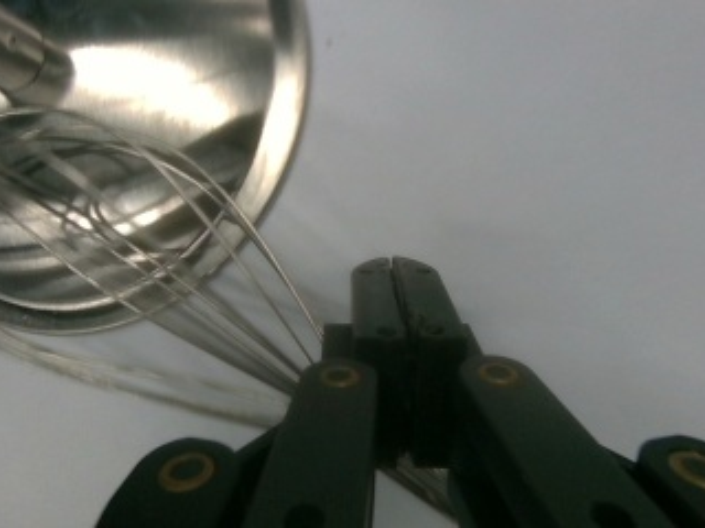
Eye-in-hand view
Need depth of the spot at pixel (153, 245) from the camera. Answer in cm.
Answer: 14 cm
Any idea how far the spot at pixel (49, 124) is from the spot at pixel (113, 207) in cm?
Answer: 3 cm
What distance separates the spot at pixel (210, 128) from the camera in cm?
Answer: 13 cm
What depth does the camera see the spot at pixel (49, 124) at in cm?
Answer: 14 cm
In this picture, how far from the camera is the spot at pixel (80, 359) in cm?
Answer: 15 cm
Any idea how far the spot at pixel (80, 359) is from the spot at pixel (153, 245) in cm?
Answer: 5 cm
